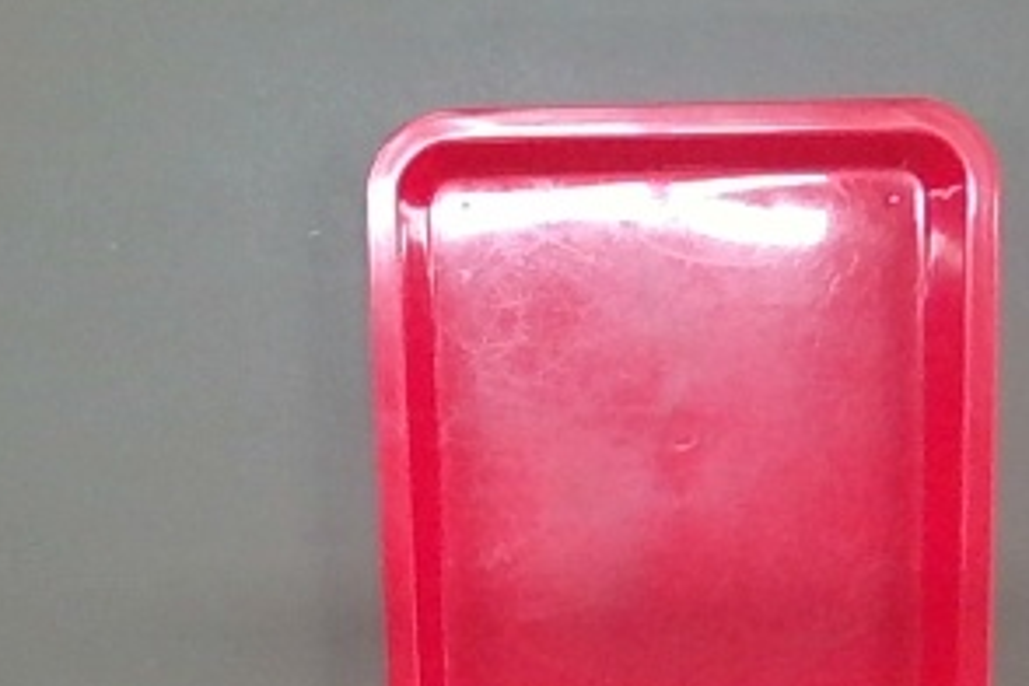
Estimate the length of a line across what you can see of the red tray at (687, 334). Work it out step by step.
Physical span ≈ 26.1 cm
Opposite edges: (383, 488), (988, 488)
Span in the image = 988 − 383 = 605 px
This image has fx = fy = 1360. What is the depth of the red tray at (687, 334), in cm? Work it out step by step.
Depth = focal length × physical span ÷ span in the image = 1360 × 26.1 ÷ 605 = 58.7 cm
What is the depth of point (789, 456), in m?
0.60
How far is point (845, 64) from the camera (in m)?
0.58
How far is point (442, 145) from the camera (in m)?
0.56
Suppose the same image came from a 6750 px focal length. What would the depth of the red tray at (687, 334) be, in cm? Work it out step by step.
Depth = focal length × physical span ÷ span in the image = 6750 × 26.1 ÷ 605 = 291.2 cm
